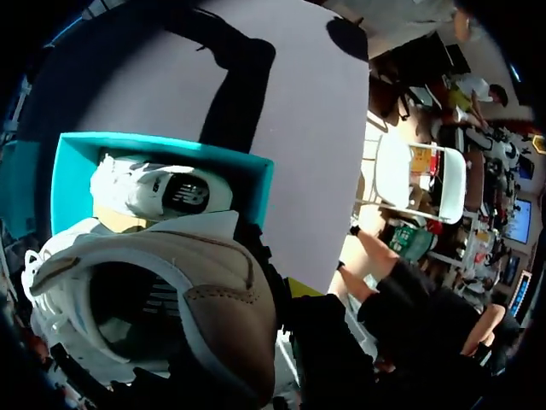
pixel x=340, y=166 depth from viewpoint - 36.8 cm
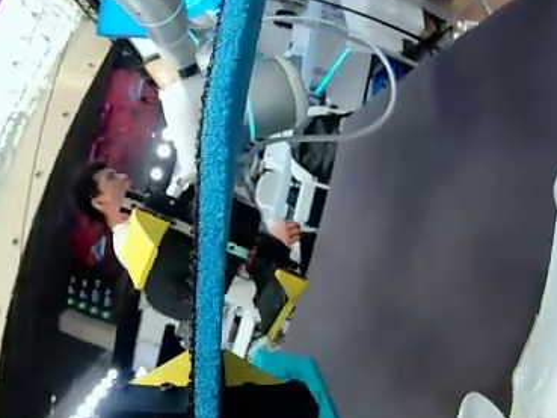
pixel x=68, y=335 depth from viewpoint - 461.7 cm
